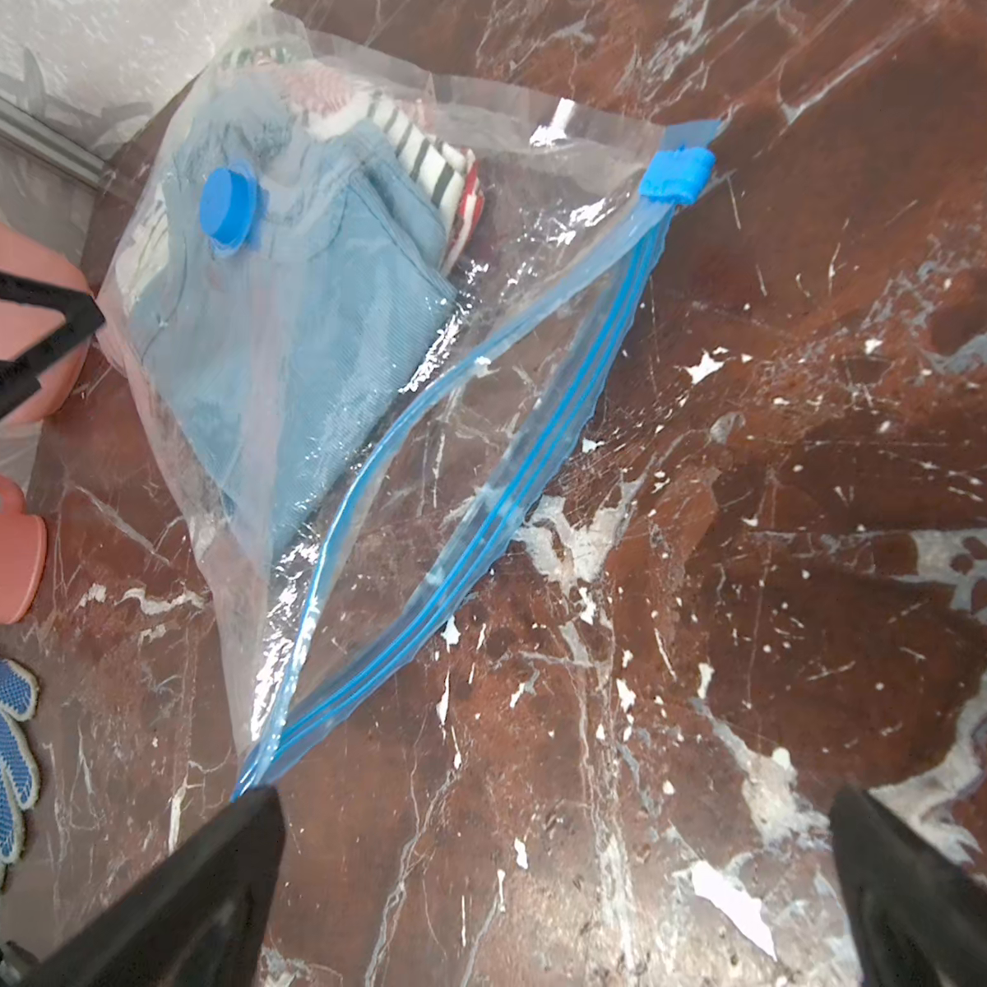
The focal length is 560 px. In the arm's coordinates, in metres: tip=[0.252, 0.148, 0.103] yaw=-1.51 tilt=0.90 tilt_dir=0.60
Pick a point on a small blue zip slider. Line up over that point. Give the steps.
Small blue zip slider: at (674, 174)
Where the gripper would land: (718, 749)
Error right in the picture ~ 0.006 m (measured in the arm's xy plane; from this camera angle, the point appears left of the landing spot)
Error up in the picture ~ 0.178 m
Picture right, in the arm's axes = (cos(yaw), sin(yaw)) = (cos(-1.51), sin(-1.51)) = (0.061, -0.998)
Picture up, in the arm's axes = (-sin(yaw), cos(yaw)) = (0.998, 0.061)
Move = error right * picture right + error up * picture up = 0.006 * (0.061, -0.998) + 0.178 * (0.998, 0.061) = (0.178, 0.005) m
Goal = tip + move = (0.252, 0.148) + (0.178, 0.005) = (0.430, 0.153) m
Length of the move = sqrt(0.178**2 + 0.005**2) = 0.178 m
Lined up before moving (within 0.02 m)? 0.178 >= 0.02, so no
